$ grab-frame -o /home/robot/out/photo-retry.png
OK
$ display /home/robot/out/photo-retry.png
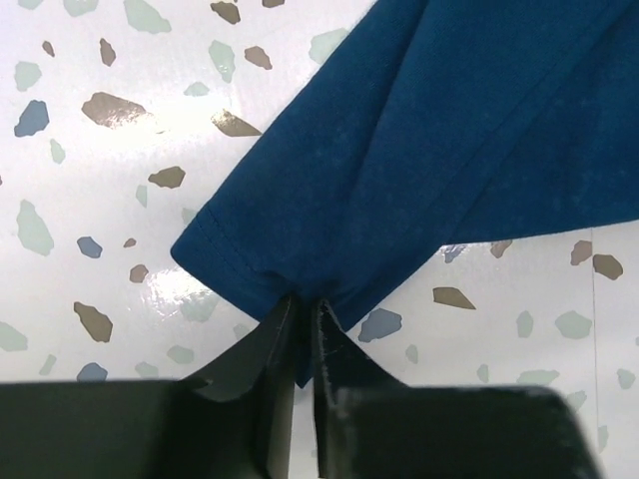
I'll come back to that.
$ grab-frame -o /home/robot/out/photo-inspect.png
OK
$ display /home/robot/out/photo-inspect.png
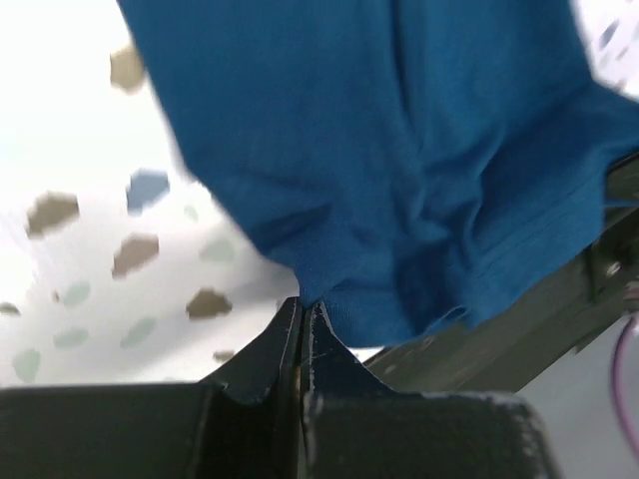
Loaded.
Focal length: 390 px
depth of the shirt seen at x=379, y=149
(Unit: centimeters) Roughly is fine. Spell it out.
eighteen centimetres
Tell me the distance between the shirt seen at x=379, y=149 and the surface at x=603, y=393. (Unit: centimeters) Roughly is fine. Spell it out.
thirty-seven centimetres
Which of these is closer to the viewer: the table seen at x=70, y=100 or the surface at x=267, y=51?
the table seen at x=70, y=100
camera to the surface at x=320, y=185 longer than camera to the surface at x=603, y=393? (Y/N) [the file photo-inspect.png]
N
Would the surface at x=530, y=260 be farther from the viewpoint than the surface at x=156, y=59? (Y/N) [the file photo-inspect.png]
Y
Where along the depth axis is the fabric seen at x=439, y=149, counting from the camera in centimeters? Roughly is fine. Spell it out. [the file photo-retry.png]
thirteen centimetres
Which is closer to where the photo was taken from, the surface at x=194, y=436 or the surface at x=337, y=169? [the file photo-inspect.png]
the surface at x=194, y=436
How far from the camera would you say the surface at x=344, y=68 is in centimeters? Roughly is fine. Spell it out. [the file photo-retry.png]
thirteen centimetres
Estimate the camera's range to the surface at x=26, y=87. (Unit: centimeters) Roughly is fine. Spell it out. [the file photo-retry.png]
fourteen centimetres
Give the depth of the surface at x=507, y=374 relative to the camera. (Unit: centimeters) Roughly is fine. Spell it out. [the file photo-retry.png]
sixteen centimetres
